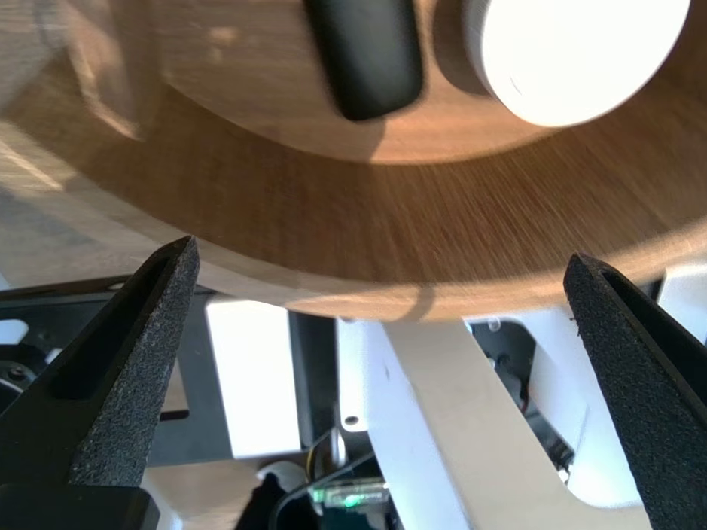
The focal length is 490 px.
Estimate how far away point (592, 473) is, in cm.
27.0
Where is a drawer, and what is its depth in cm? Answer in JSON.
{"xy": [389, 226], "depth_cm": 22.5}
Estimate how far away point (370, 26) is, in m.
0.208
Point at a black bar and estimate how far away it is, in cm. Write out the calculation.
Position in the image: (363, 61)
Endpoints: (321, 62), (420, 47)
Span in the image = sqrt((420 - 321)^2 + (62 - 47)^2) = 100 px
Physical span ≈ 4.6 cm
Depth = focal length * physical span / span in the image = 490 * 4.6 / 100 = 22.5 cm
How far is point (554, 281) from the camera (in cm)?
20.2
